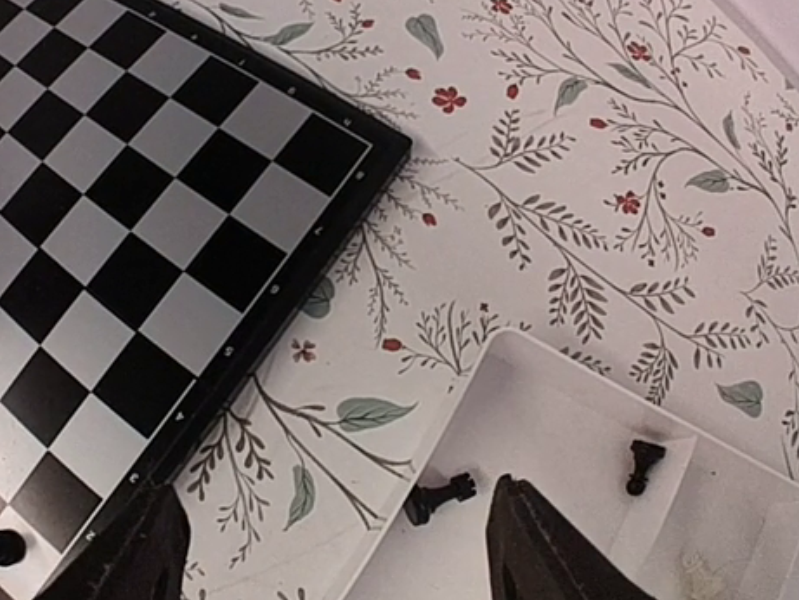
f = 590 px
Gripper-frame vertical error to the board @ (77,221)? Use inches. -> down 0.9 in
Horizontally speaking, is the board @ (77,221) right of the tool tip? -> no
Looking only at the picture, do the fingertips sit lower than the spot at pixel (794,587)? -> no
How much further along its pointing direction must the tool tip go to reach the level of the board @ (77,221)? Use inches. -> 6.5 in
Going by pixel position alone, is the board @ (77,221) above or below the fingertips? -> above
